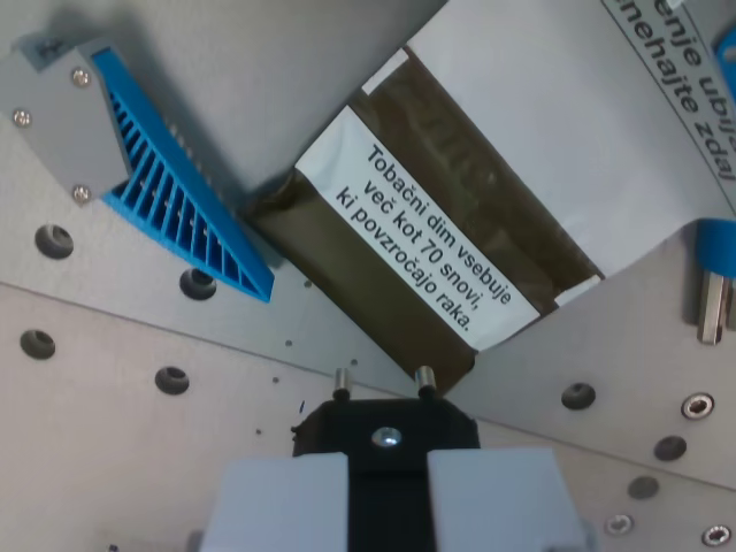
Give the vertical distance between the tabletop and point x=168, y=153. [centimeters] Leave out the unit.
2.5

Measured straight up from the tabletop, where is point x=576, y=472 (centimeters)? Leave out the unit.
0.0

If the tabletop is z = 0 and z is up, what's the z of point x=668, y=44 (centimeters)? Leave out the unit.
4.7

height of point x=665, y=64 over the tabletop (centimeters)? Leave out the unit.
4.1

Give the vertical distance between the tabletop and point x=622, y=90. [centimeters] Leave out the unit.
2.2

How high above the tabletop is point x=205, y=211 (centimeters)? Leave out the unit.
3.0

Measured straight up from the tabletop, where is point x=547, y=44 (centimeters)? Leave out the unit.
1.5

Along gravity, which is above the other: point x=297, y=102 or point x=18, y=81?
point x=18, y=81

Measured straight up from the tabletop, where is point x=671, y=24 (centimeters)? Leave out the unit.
5.2

